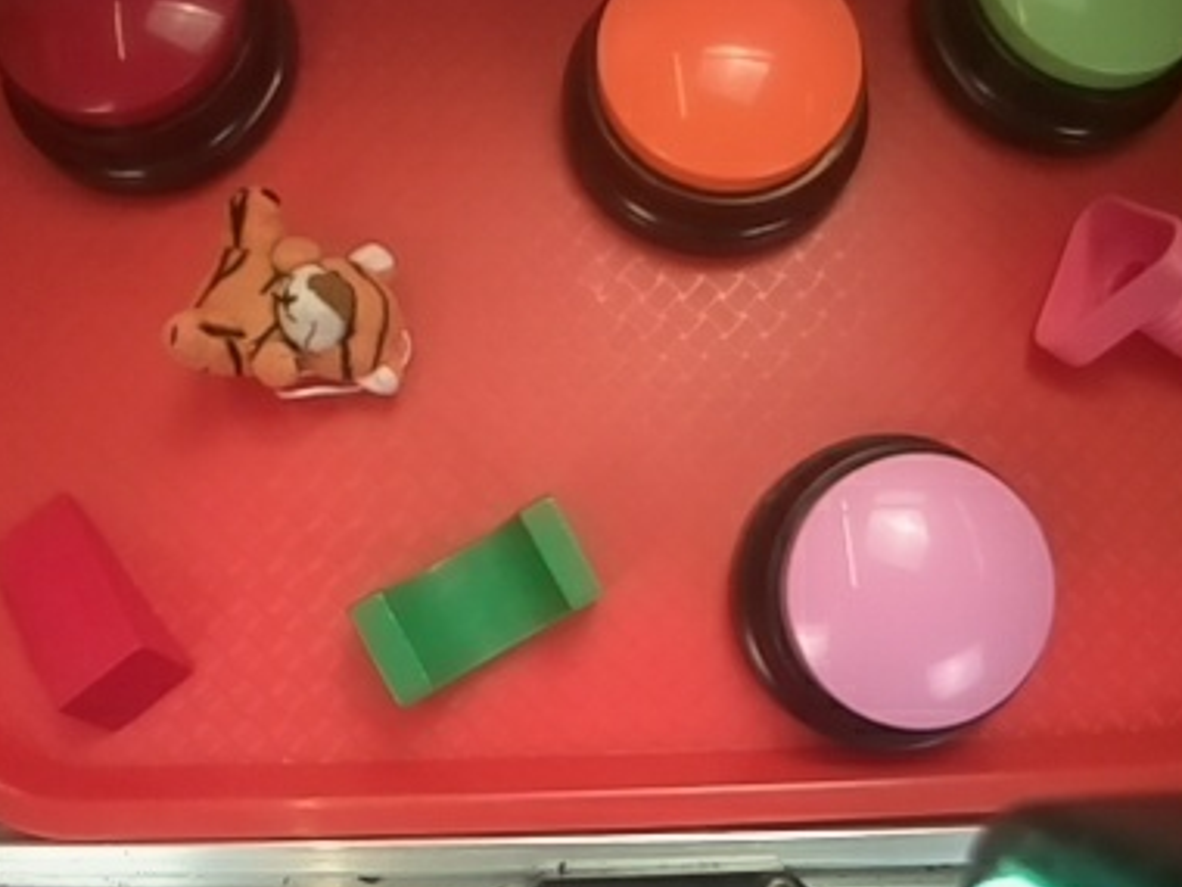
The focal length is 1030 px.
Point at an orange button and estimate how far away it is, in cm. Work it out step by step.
Location: (723, 70)
Endpoints: (595, 65), (863, 65)
Size in the image = 863 - 595 = 268 px
True size: about 7.1 cm
Distance = focal length * true size / size in the image = 1030 * 7.1 / 268 = 27.3 cm
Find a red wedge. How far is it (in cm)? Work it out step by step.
Location: (82, 608)
Endpoints: (17, 527), (141, 713)
Size in the image = sqrt((141 - 17)^2 + (713 - 527)^2) = 224 px
True size: about 6.3 cm
Distance = focal length * true size / size in the image = 1030 * 6.3 / 224 = 29.0 cm
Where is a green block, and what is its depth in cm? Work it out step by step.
Location: (474, 599)
Endpoints: (371, 663), (579, 545)
Size in the image = sqrt((579 - 371)^2 + (663 - 545)^2) = 239 px
True size: about 6.2 cm
Distance = focal length * true size / size in the image = 1030 * 6.2 / 239 = 26.7 cm
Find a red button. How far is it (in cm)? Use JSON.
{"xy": [125, 10], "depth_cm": 26.0}
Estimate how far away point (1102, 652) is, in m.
0.298
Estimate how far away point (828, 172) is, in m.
0.278
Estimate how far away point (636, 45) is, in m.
0.267
